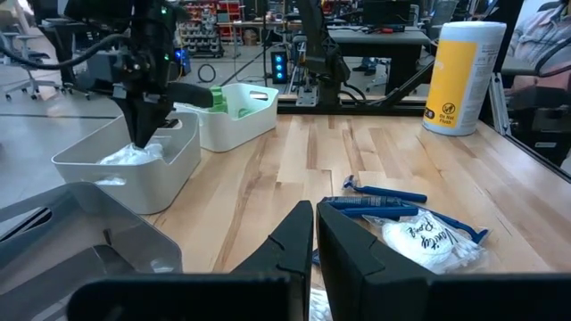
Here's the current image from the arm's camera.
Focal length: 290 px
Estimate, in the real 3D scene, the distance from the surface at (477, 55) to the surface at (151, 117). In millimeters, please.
~567 millimeters
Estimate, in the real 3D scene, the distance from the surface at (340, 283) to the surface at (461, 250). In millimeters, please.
~256 millimeters
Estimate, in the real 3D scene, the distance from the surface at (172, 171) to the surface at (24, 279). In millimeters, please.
~180 millimeters
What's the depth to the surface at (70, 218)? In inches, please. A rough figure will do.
~12 inches
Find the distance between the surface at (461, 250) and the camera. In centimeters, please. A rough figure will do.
~27 centimeters
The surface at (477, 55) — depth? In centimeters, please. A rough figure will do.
~53 centimeters
